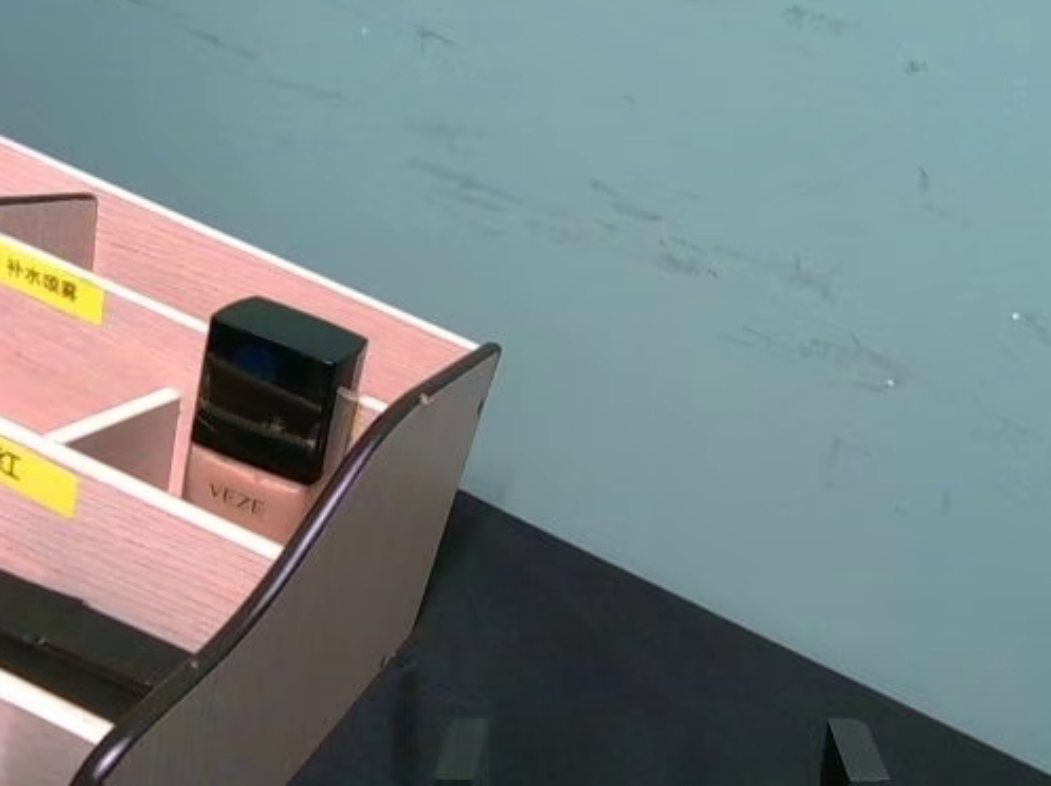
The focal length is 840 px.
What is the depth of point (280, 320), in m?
0.231
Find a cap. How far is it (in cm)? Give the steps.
Location: (278, 364)
Edges: (251, 463), (302, 311)
Apparent size = √((302 - 251)² + (463 - 311)²) = 160 px
Actual size ≈ 4.6 cm
Distance = focal length · actual size / apparent size = 840 · 4.6 / 160 = 24.1 cm
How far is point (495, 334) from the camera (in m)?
0.457
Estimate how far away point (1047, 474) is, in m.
0.404
